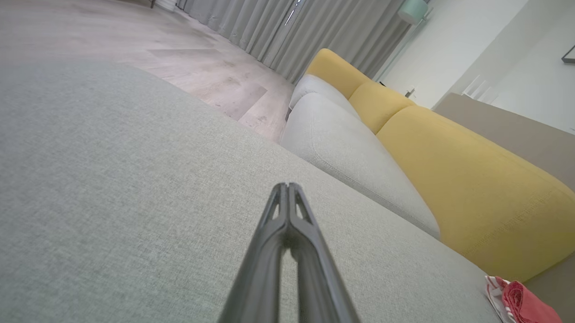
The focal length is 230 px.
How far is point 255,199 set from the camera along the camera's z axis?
0.813ft

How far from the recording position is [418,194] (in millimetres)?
851

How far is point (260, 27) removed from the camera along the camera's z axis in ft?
10.773

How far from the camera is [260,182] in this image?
0.917ft

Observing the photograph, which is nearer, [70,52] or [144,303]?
[144,303]

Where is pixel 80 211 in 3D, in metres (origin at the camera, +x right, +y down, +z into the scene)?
(-0.140, 0.034, 0.145)

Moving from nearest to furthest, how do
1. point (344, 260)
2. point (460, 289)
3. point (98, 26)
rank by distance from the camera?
point (344, 260) < point (460, 289) < point (98, 26)

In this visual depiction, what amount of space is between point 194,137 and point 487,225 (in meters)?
0.868

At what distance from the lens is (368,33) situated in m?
3.224

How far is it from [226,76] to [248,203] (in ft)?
6.219

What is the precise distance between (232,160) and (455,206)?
858mm

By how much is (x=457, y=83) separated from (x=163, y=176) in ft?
6.868

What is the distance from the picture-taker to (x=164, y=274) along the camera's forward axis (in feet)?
0.469

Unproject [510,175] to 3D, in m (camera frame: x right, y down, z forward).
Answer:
(0.718, 0.046, 0.705)

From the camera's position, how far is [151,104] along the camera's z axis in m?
0.301

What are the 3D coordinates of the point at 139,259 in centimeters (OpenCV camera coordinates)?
(-9.7, 6.5, 14.2)

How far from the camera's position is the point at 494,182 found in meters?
0.728

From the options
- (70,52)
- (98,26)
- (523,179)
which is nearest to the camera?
(523,179)

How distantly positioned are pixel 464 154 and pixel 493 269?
17.10 inches

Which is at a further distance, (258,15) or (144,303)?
(258,15)

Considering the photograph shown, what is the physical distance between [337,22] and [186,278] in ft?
12.253

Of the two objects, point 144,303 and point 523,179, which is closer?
point 144,303

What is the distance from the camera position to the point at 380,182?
0.701 meters
